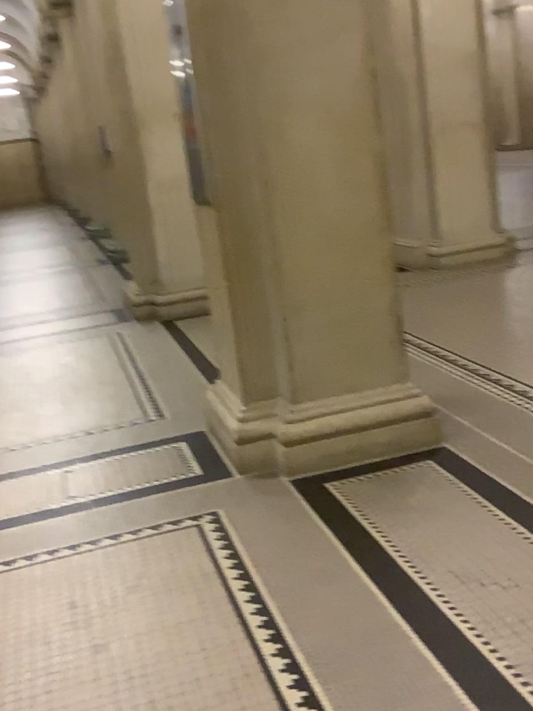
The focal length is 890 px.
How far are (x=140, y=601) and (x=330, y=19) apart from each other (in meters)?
2.34

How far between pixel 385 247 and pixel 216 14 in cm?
120

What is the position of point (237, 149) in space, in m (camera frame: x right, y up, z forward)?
(-0.12, 0.86, 3.69)

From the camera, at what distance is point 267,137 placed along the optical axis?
3.63 meters

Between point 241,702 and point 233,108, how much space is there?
229 centimetres

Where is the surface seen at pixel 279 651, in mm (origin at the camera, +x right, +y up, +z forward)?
(37, -824, 2557)

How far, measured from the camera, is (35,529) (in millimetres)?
3609

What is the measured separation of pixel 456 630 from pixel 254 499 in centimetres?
127

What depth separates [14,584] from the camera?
125 inches

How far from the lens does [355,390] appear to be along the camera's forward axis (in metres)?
3.91

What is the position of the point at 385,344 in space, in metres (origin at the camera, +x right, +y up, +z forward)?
(0.52, 0.05, 3.91)

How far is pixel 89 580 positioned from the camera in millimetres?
3126

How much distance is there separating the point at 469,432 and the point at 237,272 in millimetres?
1252

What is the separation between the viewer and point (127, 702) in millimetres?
2416

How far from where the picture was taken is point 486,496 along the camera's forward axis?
3383 millimetres

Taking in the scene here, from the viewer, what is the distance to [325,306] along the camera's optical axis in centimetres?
381

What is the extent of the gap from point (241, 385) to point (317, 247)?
0.75 meters

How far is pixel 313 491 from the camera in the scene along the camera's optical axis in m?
3.65
